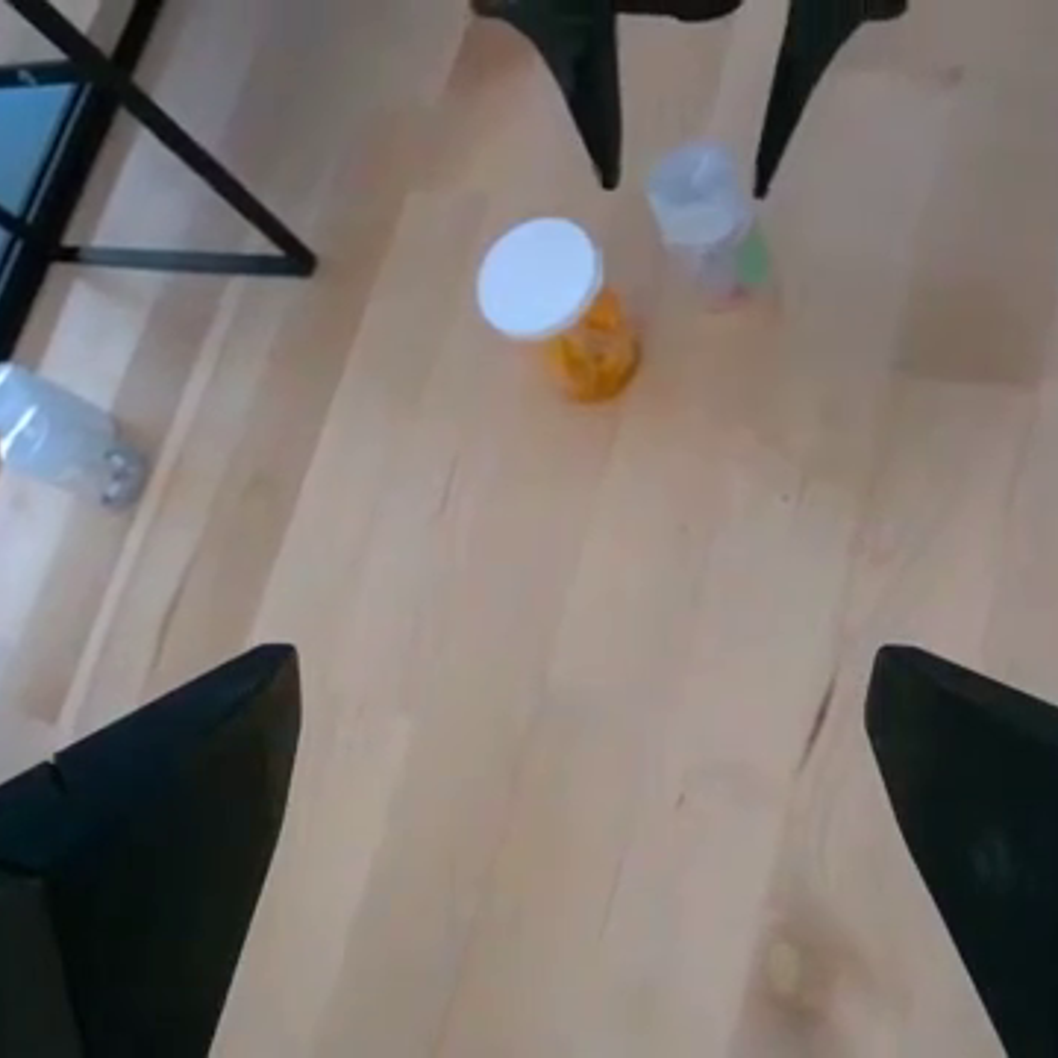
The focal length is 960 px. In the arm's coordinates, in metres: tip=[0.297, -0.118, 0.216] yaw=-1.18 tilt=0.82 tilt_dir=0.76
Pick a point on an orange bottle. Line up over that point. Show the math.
Orange bottle: at (548, 304)
Spot straight below the gripper: (784, 857)
Error right in the picture ≈ -0.050 m
Error up in the picture ≈ 0.177 m
Picture right, in the arm's axes = (cos(yaw), sin(yaw)) = (cos(-1.18), sin(-1.18)) = (0.381, -0.925)
Picture up, in the arm's axes = (-sin(yaw), cos(yaw)) = (0.925, 0.381)
Move = error right · picture right + error up · picture up = -0.050 · (0.381, -0.925) + 0.177 · (0.925, 0.381) = (0.145, 0.114) m
Target = tip + move = (0.297, -0.118) + (0.145, 0.114) = (0.442, -0.004) m
Distance to move = √(0.145² + 0.114²) = 0.184 m
Lined up already (within 0.02 m)? 0.184 ≥ 0.02, so no
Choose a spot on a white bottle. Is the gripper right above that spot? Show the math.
White bottle: at (63, 445)
Spot straight below the gripper: (784, 857)
Error right in the picture ≈ -0.300 m
Error up in the picture ≈ 0.191 m
Picture right, in the arm's axes = (cos(yaw), sin(yaw)) = (cos(-1.18), sin(-1.18)) = (0.381, -0.925)
Picture up, in the arm's axes = (-sin(yaw), cos(yaw)) = (0.925, 0.381)
Move = error right · picture right + error up · picture up = -0.300 · (0.381, -0.925) + 0.191 · (0.925, 0.381) = (0.062, 0.350) m
Target = tip + move = (0.297, -0.118) + (0.062, 0.350) = (0.359, 0.232) m
Distance to move = √(0.062² + 0.350²) = 0.355 m
Lined up (within 0.02 m)? 0.355 ≥ 0.02, so no
